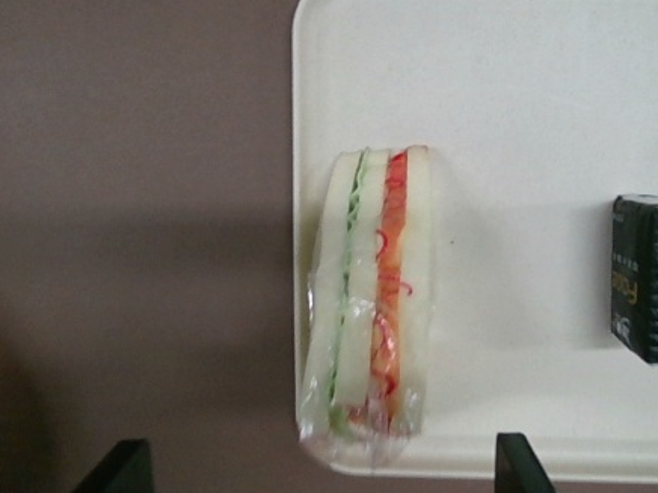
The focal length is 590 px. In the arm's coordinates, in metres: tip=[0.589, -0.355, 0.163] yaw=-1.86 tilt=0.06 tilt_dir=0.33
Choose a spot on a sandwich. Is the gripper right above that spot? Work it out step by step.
Sandwich: at (368, 306)
Spot straight below the gripper: (378, 366)
Offset right in the image ≈ -0.005 m
Offset up in the image ≈ 0.020 m
Image right, in the arm's axes = (cos(yaw), sin(yaw)) = (cos(-1.86), sin(-1.86)) = (-0.285, -0.958)
Image up, in the arm's axes = (-sin(yaw), cos(yaw)) = (0.958, -0.285)
Move = offset right × image right + offset up × image up = -0.005 × (-0.285, -0.958) + 0.020 × (0.958, -0.285) = (0.021, -0.001) m
Goal = tip + move = (0.589, -0.355) + (0.021, -0.001) = (0.610, -0.356) m
Length of the move = √(0.021² + (-0.001)²) = 0.021 m
Lined up (within 0.02 m)? 0.021 ≥ 0.02, so no
